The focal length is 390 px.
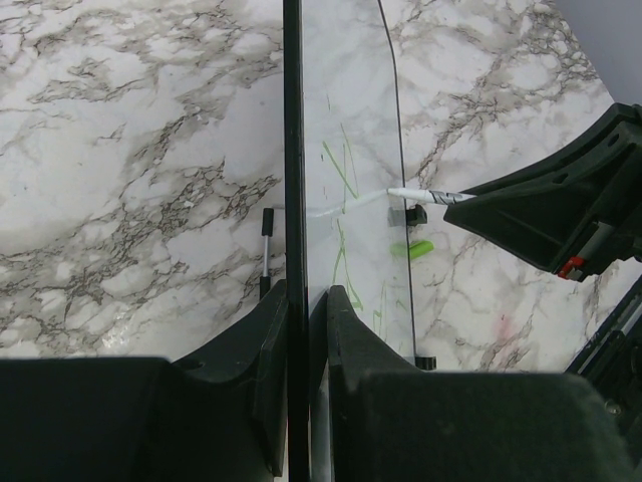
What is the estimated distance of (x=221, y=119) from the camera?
0.381m

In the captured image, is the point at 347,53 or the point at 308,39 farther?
the point at 347,53

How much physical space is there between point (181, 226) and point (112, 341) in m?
0.110

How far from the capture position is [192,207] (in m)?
0.356

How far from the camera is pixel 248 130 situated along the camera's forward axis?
0.389 meters

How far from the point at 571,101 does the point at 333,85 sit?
22.00 inches

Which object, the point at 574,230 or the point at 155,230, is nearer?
the point at 574,230

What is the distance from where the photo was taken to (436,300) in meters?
0.432

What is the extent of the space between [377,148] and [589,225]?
142 mm

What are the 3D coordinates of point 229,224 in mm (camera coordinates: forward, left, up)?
(365, 88, 20)

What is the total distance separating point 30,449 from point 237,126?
15.12 inches

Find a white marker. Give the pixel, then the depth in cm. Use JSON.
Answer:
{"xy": [421, 195], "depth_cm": 30.0}

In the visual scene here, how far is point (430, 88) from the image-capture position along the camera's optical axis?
484mm

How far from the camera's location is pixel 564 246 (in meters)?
0.255

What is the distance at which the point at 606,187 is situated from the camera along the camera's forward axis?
8.89 inches

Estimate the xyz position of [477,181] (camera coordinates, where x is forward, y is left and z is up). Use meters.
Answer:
(0.484, -0.191, 0.080)

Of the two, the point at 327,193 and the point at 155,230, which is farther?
the point at 155,230

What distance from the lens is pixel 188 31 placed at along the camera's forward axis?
1.264ft
